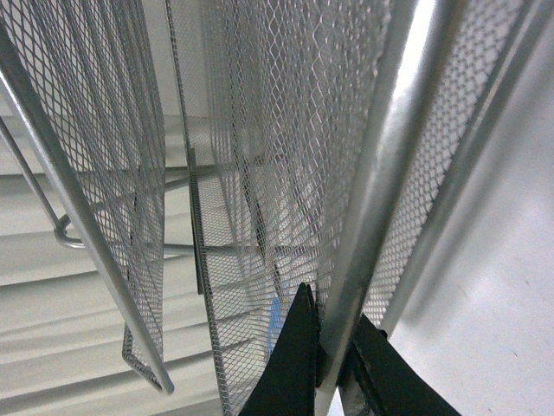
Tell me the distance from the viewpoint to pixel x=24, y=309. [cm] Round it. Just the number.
52
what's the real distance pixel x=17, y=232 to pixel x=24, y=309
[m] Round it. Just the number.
0.17
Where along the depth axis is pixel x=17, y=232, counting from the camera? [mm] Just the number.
428
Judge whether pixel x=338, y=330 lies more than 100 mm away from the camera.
No
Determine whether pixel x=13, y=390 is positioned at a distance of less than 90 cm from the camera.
Yes
